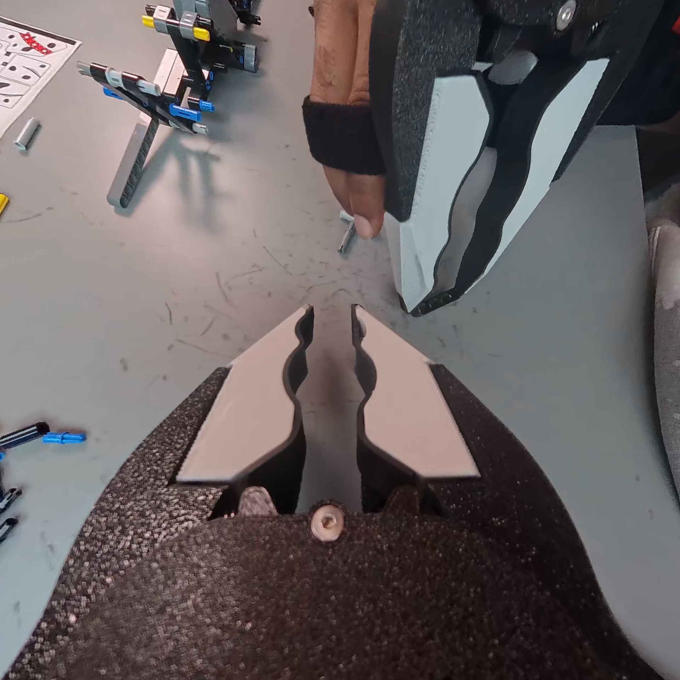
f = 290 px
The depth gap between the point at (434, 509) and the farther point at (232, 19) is fourteen centimetres.
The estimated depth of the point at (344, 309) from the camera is eighteen centimetres.
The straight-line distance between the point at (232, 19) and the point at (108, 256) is nineteen centimetres.
